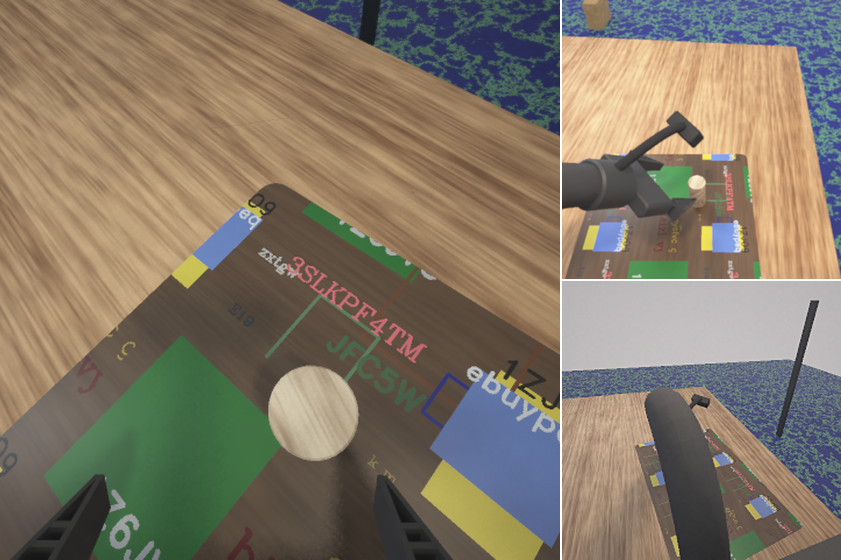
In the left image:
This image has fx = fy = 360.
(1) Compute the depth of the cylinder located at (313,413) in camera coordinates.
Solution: 12 centimeters
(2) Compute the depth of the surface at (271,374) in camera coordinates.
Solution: 19 centimeters
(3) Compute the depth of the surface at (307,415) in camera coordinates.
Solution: 12 centimeters
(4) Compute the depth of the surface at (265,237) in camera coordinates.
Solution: 23 centimeters
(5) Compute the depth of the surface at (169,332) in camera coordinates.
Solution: 21 centimeters
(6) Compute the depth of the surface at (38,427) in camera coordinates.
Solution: 19 centimeters
